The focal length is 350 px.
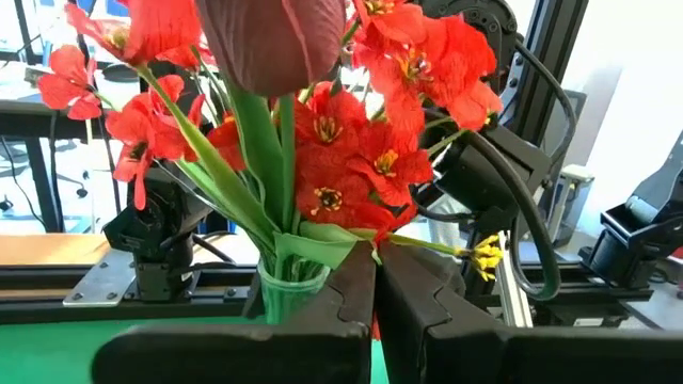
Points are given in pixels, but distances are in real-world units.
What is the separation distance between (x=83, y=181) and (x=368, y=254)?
9.464 ft

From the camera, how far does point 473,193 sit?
251 millimetres

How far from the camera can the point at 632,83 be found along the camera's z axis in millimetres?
2364

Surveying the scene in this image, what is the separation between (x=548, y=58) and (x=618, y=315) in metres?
0.366

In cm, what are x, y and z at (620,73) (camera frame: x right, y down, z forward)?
(194.4, -86.3, 241.3)

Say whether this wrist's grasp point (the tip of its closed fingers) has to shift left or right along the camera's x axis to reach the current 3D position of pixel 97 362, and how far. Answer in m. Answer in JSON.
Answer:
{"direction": "left", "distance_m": 0.035}

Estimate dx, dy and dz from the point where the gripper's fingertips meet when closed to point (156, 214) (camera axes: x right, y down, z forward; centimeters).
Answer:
(-17.9, -0.2, 19.9)

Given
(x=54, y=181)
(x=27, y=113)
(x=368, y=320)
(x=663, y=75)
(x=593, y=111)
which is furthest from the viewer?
(x=593, y=111)

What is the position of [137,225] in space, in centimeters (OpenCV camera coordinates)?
(-19.0, 2.8, 31.4)

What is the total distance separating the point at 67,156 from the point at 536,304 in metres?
2.940

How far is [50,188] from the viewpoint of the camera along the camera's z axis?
1.583 m

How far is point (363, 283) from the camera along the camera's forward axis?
0.242 ft

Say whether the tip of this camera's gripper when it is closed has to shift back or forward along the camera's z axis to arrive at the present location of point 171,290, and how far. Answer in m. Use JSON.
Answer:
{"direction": "forward", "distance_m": 0.238}

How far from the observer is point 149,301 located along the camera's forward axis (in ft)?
1.141

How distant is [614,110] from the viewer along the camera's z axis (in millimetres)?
2478

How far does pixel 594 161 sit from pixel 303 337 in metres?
3.234

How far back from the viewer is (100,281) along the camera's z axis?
0.362m

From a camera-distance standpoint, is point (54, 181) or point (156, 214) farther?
point (54, 181)

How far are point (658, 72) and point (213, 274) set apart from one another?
300.4 cm

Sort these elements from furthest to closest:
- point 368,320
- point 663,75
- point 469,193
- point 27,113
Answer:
point 663,75 → point 27,113 → point 469,193 → point 368,320

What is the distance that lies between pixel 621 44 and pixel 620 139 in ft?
2.145

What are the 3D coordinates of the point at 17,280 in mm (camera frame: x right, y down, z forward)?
(-344, 89, 361)

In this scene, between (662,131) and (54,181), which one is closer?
(54,181)

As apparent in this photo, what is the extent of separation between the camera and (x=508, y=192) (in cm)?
24.3

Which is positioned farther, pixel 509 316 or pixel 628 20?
pixel 628 20

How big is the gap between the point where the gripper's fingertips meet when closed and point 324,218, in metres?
0.024

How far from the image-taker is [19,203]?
2.069 metres
